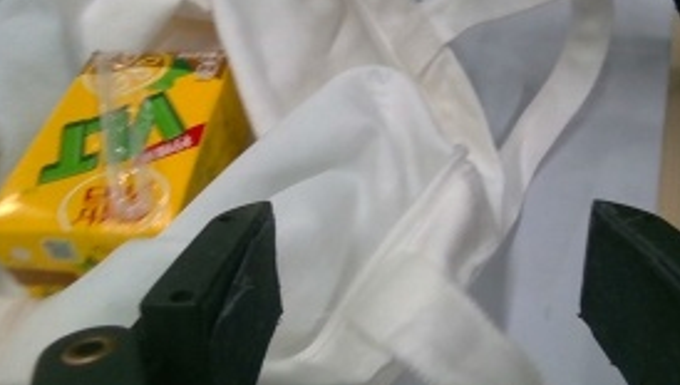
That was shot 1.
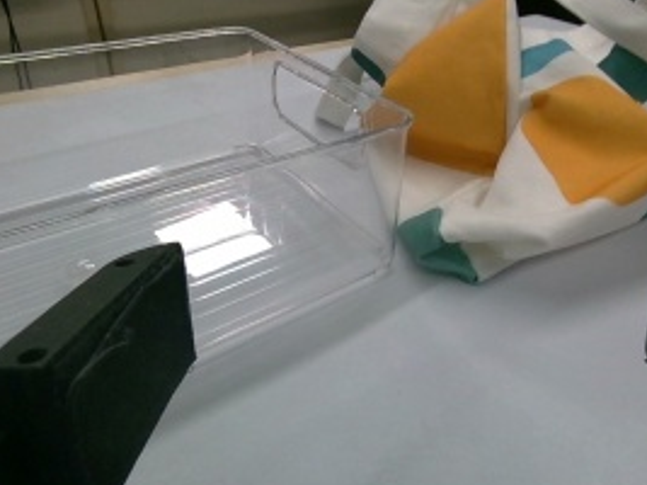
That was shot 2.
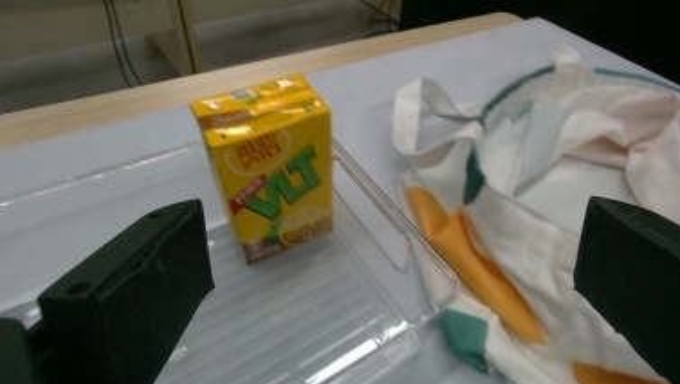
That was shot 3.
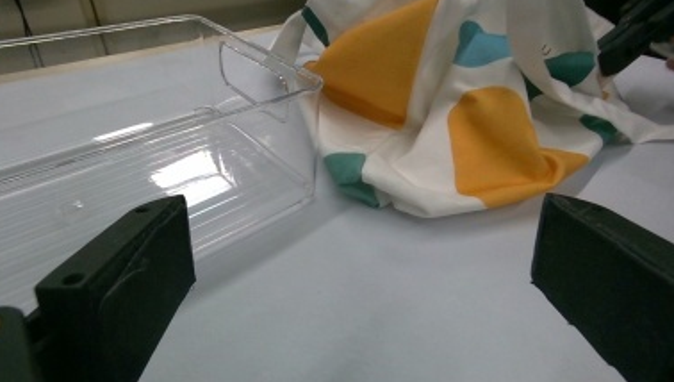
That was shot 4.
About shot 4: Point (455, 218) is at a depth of 24.4 centimetres.
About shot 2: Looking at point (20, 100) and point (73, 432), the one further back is point (20, 100).
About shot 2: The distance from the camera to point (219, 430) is 18.4 centimetres.
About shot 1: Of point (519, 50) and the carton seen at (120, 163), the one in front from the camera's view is the carton seen at (120, 163).
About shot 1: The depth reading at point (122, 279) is 14.9 centimetres.
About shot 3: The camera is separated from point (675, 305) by 6.5 centimetres.
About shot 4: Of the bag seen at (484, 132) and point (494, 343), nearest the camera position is point (494, 343).
